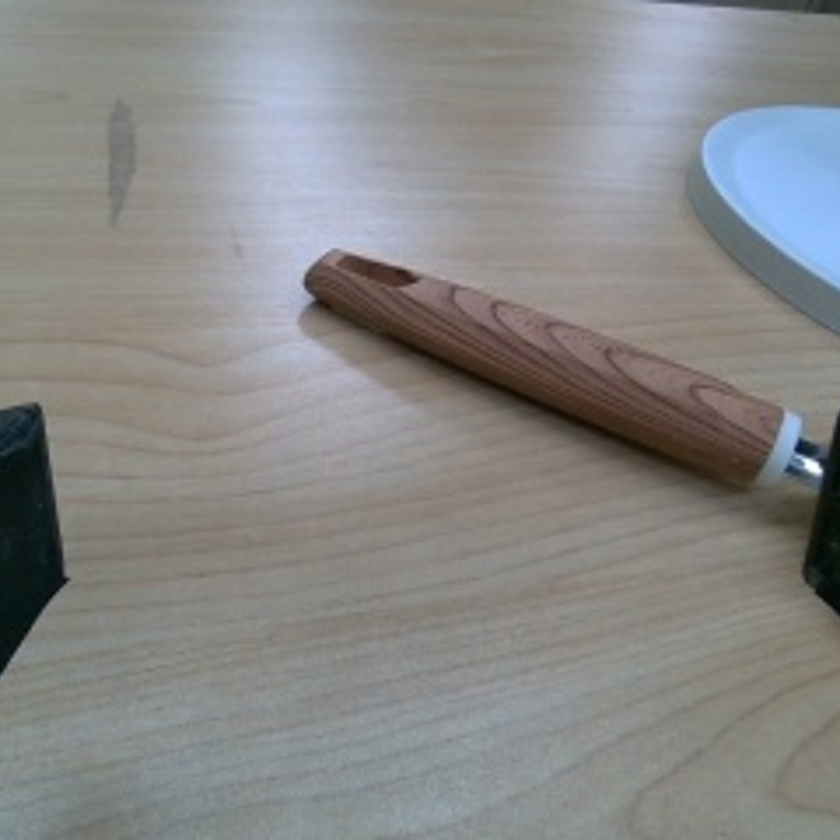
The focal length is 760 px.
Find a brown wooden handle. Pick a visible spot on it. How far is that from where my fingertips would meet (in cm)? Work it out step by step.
Where the fingertips would meet: pixel (421, 433), depth ≈ 11.2 cm
Brown wooden handle: pixel (572, 369), depth ≈ 17.4 cm
Forward = object depth - fingertip depth = 17.4 - 11.2 = 6.2 cm
Right of the fingertips ≈ 4.0 cm
Down from the fingertips ≈ -1.4 cm
Straight-line distance = √(forward² + right² + down²) = √(6.2² + 4.0² + (-1.4)²) = 7.5 cm
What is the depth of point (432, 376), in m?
0.190
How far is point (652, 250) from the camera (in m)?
0.253
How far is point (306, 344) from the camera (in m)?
0.193
